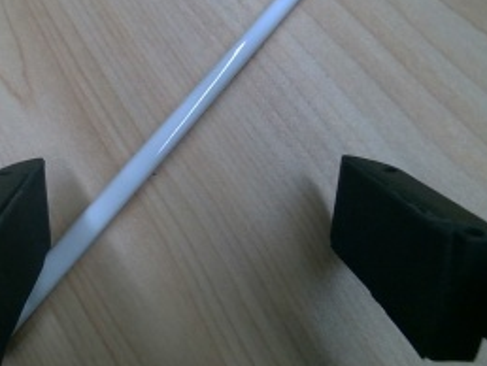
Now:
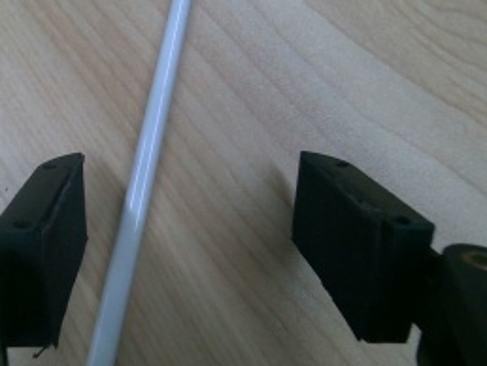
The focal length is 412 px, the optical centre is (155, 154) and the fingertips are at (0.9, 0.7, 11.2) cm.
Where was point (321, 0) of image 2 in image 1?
[460, 3]
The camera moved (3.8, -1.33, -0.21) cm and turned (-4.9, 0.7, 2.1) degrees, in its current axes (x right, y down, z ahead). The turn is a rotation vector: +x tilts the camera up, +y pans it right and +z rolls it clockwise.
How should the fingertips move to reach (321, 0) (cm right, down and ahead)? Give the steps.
Match in image 1: (460, 3)
Lens distortion: small
With the camera's turn undone = (460, 3) rotated by (4.9, -0.7, -2.1) degrees = (457, -48)
Parallax in x = 457 - 321 = 136 px
Pixels from centre = 457 - 155 = 302 px
Depth = (focal length × move right - pixels from centre × move ahead) / parallax = (412 × 3.8 - 302 × (-0.21)) / 136 = (1565.6 - (-63.42)) / 136 = 1629.02 / 136 = 12.0 cm
Right of the camera = (x - centre x) × depth / focal length = (321 - 155) × 12.0 / 412 = 4.8 cm
Down from the camera = (y - centre y) × depth / focal length = (0 - 154) × 12.0 / 412 = -4.5 cm
Offset = (right, down, depth) - fingertips = (4.8, -4.5, 12.0) - (0.9, 0.7, 11.2) = (3.9, -5.2, 0.8) cm
Would the fingertips close on that exact spot? no
